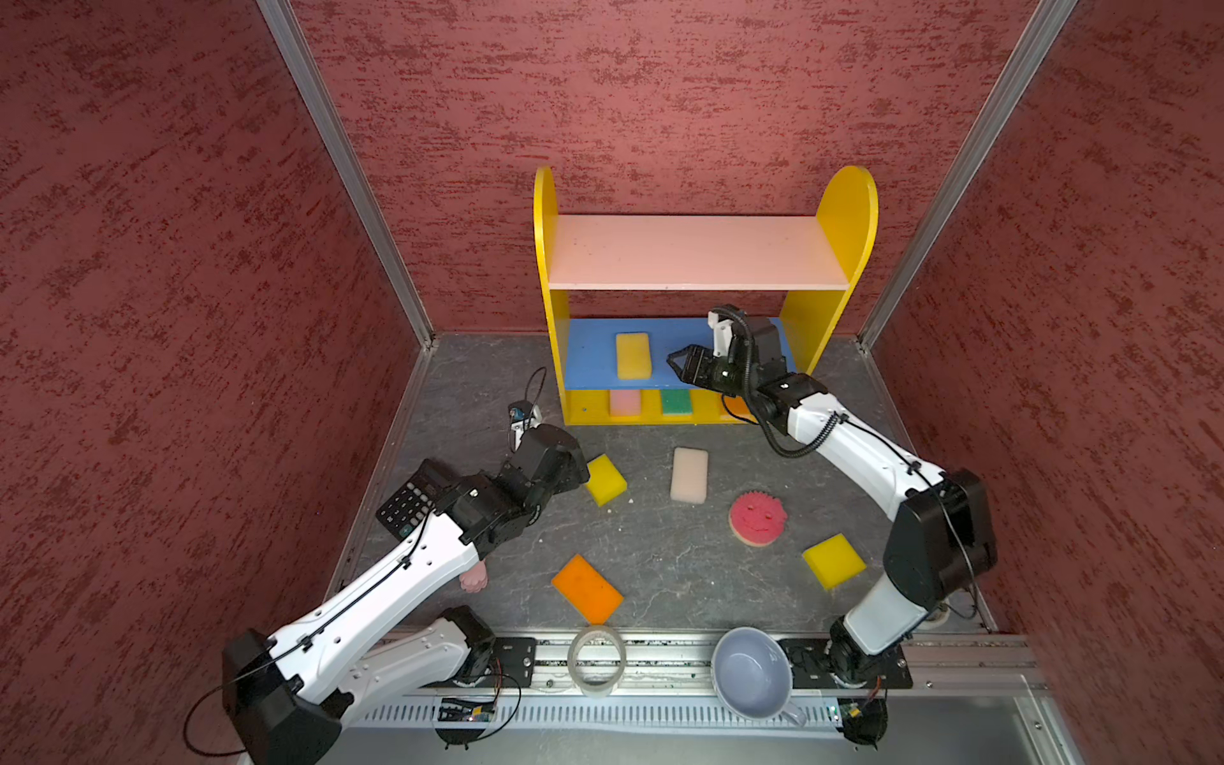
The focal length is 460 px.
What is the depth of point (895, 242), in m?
1.058
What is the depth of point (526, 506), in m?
0.548
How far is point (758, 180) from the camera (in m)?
0.934
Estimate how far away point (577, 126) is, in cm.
85.2
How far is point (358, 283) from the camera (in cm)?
96.8
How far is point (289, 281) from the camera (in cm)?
76.7
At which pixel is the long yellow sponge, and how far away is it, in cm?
(632, 349), 98.8 cm
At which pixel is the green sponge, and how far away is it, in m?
(673, 402), 1.063 m
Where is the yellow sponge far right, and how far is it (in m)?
(834, 560), 0.855 m
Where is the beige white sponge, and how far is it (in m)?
(688, 483), 0.942 m
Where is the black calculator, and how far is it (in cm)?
(428, 474), 94.6 cm
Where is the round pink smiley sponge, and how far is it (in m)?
(757, 518), 0.883 m
